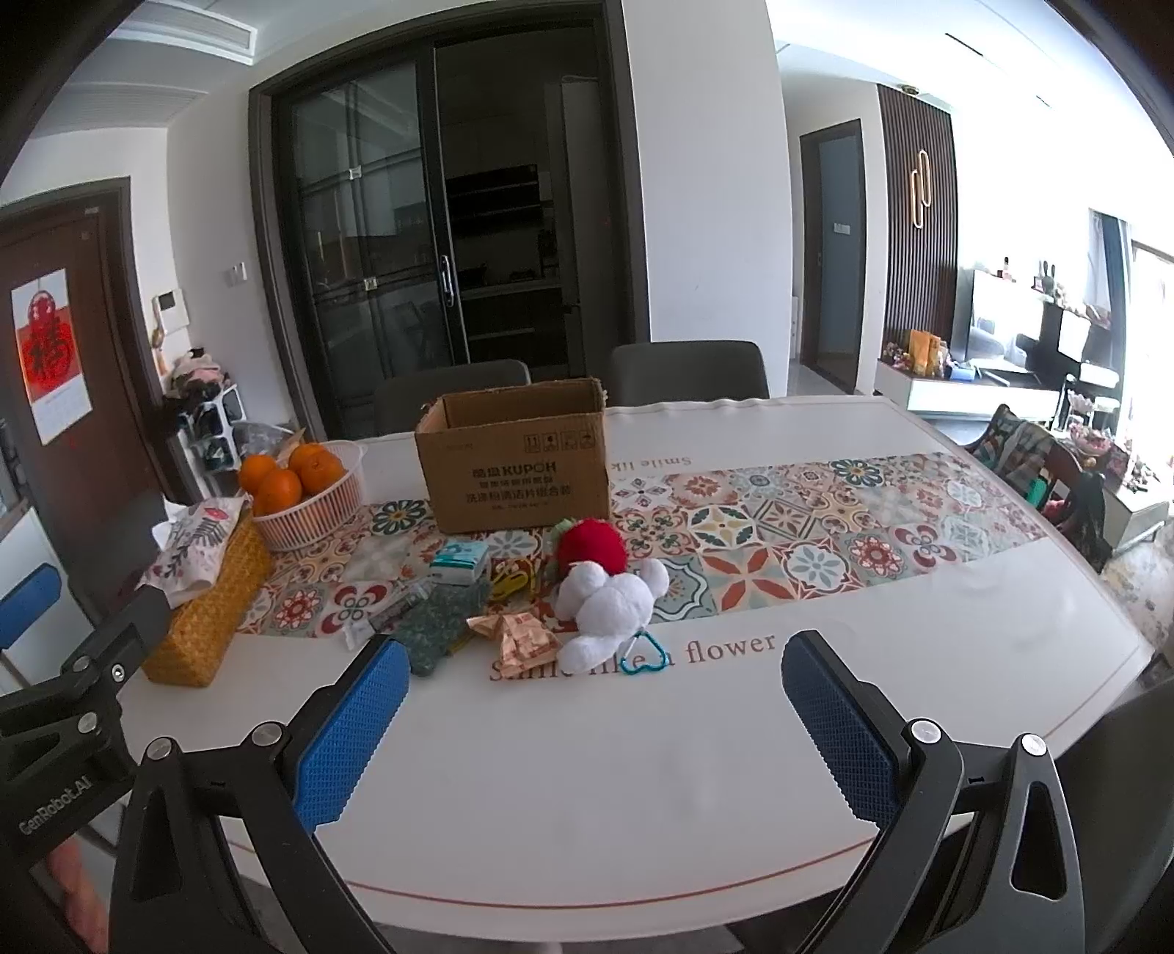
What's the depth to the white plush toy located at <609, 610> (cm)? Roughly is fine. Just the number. 40
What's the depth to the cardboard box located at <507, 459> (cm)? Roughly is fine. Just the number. 54
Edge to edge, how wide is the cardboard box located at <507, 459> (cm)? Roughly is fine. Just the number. 23
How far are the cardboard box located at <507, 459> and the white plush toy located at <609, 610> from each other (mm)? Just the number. 234
